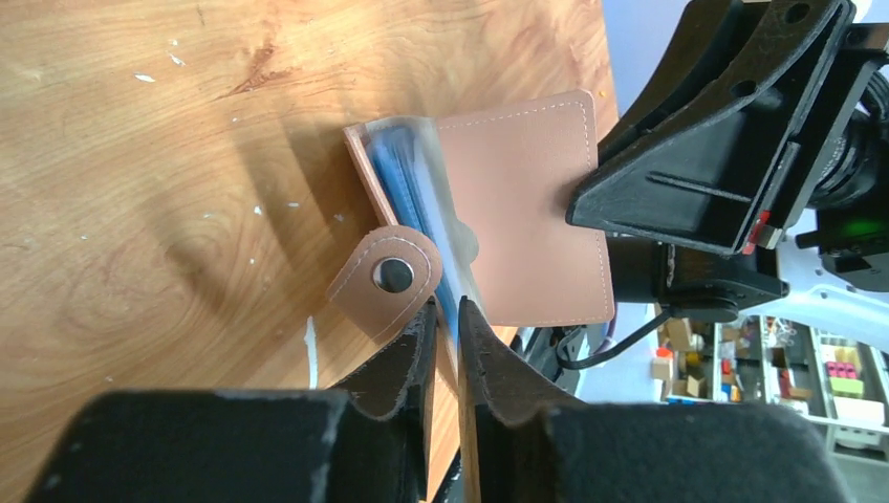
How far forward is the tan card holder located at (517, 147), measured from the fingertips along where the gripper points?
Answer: ~0.06 metres.
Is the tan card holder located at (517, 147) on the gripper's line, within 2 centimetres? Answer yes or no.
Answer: No.
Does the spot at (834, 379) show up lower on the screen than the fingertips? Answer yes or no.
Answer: Yes.
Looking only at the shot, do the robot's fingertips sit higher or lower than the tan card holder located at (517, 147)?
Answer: Lower.
